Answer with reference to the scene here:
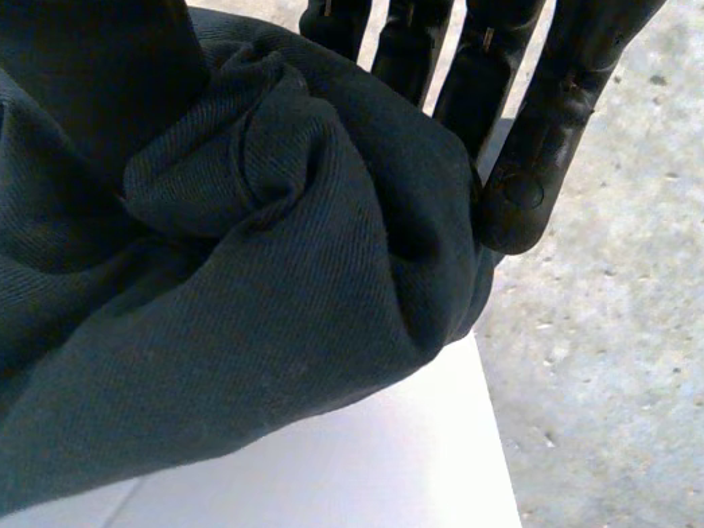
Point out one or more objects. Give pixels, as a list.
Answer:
- dark garment (187, 325)

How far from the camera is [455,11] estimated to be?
44.2 cm

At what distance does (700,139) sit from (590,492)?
0.346 meters

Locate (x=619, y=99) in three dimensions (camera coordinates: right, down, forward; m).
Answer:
(0.226, -0.139, 0.441)

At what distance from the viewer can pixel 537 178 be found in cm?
11.6

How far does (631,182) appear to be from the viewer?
0.456 metres

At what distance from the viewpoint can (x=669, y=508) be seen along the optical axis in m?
0.526

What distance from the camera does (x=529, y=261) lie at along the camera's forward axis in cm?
48.4

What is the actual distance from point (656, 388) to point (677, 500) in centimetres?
11.9

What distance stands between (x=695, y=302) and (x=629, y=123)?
17.1 cm

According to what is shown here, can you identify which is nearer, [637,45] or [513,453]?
[637,45]

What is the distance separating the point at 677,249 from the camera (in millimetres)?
466

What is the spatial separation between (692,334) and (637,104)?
0.213 metres

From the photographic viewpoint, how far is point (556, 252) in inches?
18.86

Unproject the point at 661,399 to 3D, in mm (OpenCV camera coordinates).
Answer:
(288, 126, 500)

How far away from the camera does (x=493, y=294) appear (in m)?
0.495
